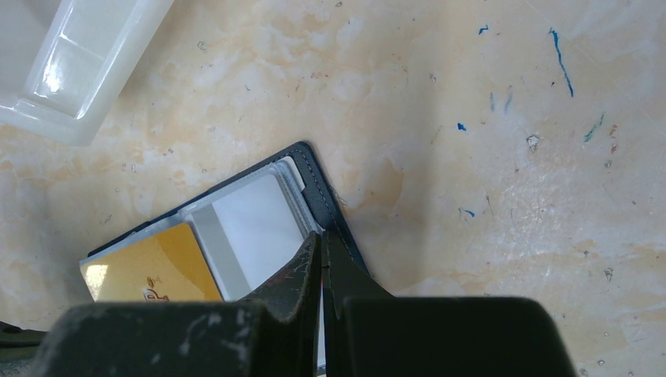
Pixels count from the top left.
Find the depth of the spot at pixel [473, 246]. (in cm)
~14cm
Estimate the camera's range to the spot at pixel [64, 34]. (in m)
~0.13m
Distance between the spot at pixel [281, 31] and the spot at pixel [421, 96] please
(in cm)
~7cm
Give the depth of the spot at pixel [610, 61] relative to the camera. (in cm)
~11cm
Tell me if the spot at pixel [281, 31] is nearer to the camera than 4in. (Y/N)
N
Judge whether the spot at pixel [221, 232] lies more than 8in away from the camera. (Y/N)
N
